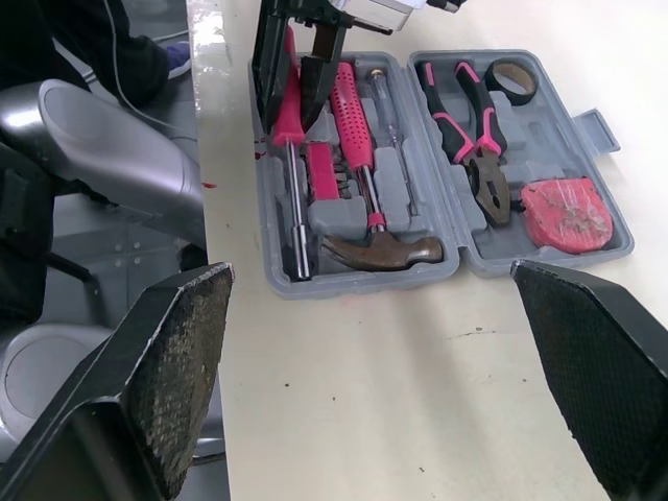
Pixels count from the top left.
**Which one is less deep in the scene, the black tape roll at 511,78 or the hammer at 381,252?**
The hammer is in front.

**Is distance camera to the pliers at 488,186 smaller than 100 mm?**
nope

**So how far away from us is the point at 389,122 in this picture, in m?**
0.301 m from the camera.

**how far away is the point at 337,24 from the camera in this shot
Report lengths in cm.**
About 23.4 cm from the camera.

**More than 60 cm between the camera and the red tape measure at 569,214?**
nope

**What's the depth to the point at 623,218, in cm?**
Depth: 30.2 cm.

